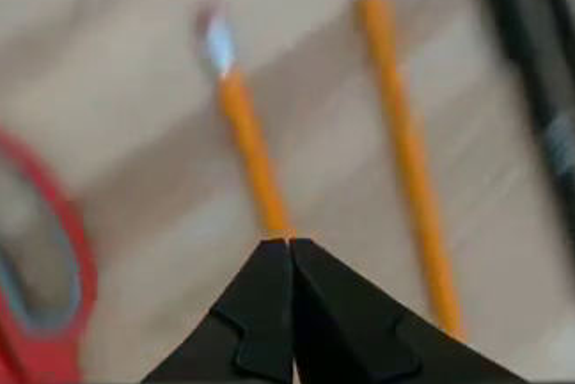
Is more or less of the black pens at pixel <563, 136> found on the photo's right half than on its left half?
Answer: more
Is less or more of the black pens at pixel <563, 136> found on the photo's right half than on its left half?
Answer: more
